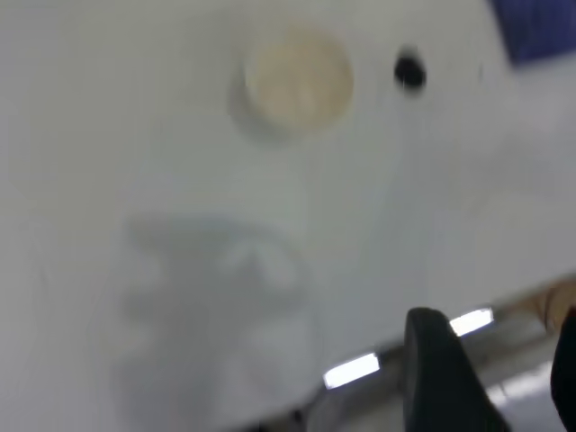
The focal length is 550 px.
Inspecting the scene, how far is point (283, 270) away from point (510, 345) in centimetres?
25.2

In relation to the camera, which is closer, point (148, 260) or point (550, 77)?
point (148, 260)

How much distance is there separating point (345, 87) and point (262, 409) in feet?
1.046

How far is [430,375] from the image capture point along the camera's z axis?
0.312ft

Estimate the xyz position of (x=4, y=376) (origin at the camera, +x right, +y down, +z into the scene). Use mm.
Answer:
(-268, 143, 516)

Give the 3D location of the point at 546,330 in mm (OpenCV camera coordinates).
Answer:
(266, 114, 588)

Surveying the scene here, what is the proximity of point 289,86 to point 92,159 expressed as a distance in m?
0.201

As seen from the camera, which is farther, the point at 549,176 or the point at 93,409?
the point at 549,176

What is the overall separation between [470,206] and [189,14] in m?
0.343

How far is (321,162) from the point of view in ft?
1.828

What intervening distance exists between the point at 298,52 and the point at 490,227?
10.70 inches

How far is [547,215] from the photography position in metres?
0.587

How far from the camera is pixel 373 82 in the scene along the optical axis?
0.565 metres

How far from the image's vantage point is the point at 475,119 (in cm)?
57.8

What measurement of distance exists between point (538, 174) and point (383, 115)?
0.177m

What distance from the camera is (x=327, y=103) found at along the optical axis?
1.566 ft

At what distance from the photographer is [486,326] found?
578 mm

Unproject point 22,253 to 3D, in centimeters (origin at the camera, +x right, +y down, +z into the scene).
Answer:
(-25.3, 2.9, 51.9)

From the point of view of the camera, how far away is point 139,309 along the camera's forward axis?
20.95 inches

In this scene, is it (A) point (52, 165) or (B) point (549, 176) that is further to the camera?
(B) point (549, 176)

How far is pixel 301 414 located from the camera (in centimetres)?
55.2
